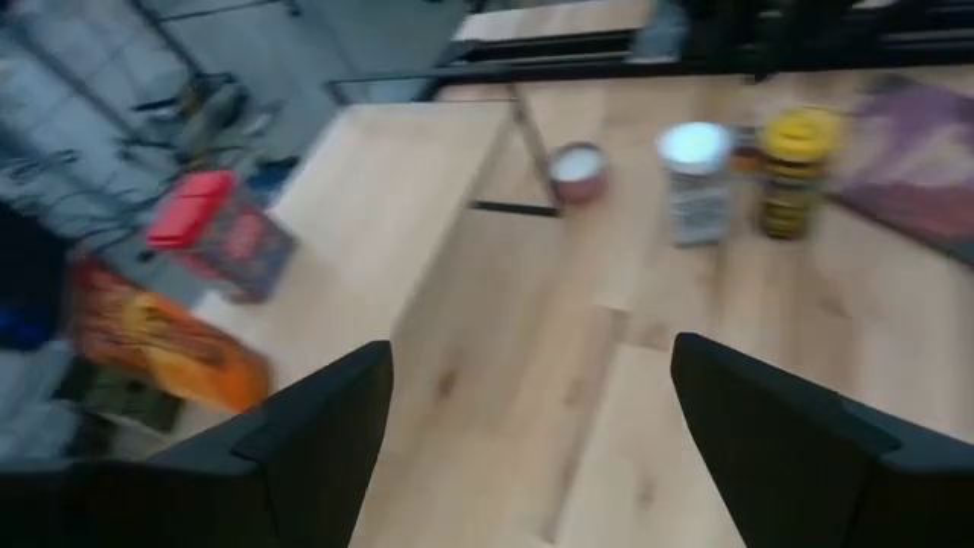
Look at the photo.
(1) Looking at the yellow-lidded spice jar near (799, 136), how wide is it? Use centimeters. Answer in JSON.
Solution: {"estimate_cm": 4.3}
